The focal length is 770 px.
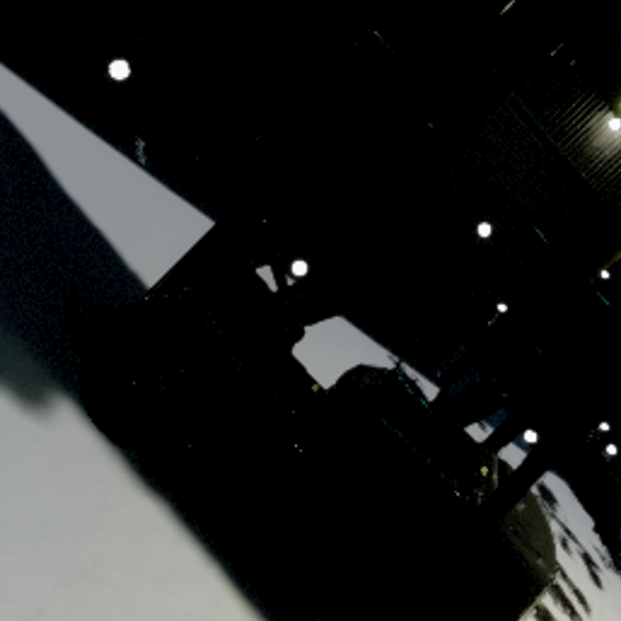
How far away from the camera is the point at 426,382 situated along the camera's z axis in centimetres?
974

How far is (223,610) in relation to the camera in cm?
383

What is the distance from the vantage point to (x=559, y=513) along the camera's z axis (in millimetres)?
10197

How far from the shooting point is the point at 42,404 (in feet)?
12.6

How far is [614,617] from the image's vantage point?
28.6 feet

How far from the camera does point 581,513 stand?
36.8 feet

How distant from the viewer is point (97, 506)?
12.1 feet

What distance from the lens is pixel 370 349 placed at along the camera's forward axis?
351 inches

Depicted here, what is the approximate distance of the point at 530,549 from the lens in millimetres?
3750
